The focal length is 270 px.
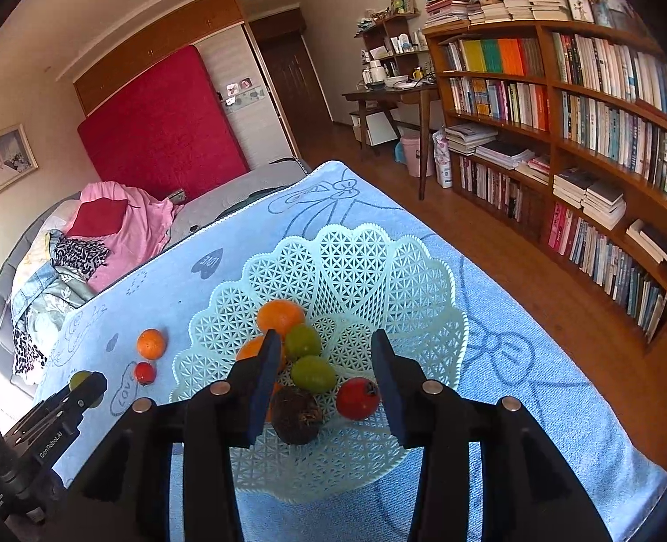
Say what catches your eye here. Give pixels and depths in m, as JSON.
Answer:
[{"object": "floor", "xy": [502, 254], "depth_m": 1.162}, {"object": "desk", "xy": [393, 93], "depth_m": 1.408}, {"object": "dark door", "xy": [295, 86], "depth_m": 4.356}]

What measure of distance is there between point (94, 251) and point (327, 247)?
1469 millimetres

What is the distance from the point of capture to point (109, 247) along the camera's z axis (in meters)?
1.085

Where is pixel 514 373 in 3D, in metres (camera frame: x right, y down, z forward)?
(0.131, 0.074, 0.153)

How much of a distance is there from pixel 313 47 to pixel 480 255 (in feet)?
15.527

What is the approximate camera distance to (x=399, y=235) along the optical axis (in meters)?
0.307

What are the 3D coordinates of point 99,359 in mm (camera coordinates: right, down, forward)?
(-373, 144, 294)

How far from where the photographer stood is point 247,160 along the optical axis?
295.8 cm

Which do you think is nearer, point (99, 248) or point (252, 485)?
point (252, 485)

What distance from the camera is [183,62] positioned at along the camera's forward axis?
1.890 m

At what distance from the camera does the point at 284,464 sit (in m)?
0.129

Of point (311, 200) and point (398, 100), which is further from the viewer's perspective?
point (398, 100)

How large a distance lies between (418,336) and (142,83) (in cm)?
347.4

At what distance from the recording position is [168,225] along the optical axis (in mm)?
1739

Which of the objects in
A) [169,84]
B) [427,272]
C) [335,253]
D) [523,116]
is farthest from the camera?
[169,84]

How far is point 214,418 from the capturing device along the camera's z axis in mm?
61

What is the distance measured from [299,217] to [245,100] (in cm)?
316.2

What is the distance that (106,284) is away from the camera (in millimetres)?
927
